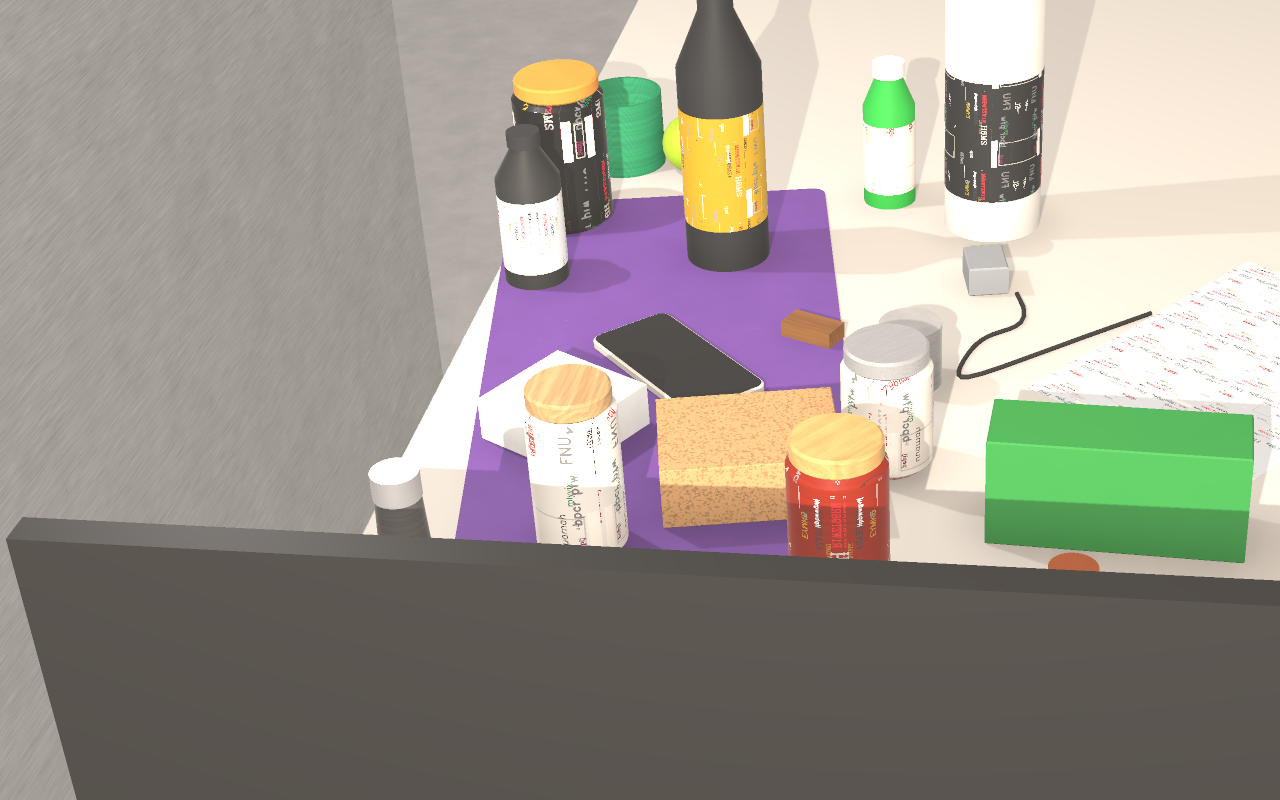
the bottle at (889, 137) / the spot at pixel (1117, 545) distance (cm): 59
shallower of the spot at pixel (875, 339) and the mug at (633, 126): spot at pixel (875, 339)
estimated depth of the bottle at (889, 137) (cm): 197
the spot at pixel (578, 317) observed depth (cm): 187
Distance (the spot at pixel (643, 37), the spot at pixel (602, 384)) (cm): 103
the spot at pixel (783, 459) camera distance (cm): 155
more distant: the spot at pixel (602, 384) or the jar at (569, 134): jar at (569, 134)
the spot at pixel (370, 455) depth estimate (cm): 268
